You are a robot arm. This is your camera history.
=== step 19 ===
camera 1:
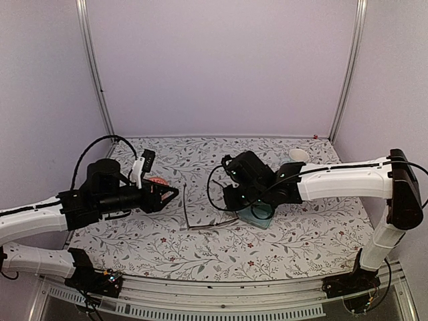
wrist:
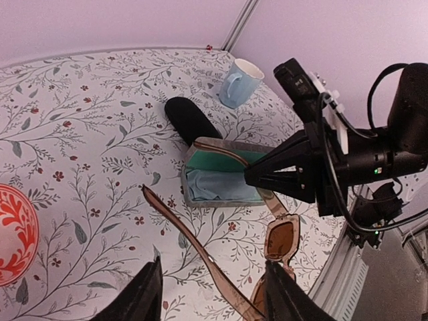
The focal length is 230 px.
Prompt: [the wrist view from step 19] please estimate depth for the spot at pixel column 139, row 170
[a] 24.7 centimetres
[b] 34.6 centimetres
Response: [b]

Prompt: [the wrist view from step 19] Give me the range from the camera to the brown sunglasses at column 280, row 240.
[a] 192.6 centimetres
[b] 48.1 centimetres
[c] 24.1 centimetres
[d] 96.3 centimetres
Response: [c]

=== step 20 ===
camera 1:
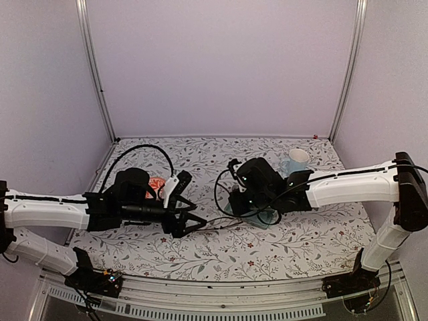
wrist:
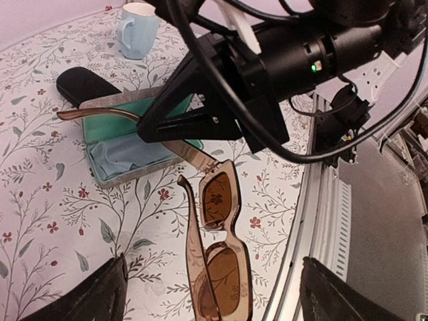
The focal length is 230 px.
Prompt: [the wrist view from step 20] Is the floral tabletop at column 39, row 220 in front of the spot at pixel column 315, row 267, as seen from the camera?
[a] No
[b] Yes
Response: [a]

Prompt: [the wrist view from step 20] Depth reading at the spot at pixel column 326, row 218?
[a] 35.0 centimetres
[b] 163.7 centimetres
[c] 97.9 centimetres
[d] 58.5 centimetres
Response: [a]

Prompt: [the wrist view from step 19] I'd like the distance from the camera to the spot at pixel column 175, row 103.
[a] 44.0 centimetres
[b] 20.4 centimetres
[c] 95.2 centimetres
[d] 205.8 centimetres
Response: [a]

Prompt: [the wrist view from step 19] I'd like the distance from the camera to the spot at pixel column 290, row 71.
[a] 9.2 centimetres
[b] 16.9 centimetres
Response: [b]

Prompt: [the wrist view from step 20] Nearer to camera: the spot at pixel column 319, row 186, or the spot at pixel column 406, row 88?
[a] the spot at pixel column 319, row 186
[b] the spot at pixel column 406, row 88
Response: [a]

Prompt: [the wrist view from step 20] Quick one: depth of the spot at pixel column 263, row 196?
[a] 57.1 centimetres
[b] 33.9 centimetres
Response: [b]

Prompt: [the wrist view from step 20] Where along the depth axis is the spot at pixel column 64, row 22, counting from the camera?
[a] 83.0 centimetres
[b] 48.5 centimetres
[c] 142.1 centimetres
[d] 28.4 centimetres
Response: [b]

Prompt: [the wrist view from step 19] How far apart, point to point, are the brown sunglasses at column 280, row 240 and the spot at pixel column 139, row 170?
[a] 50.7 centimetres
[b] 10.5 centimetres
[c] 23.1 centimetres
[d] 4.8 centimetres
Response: [c]

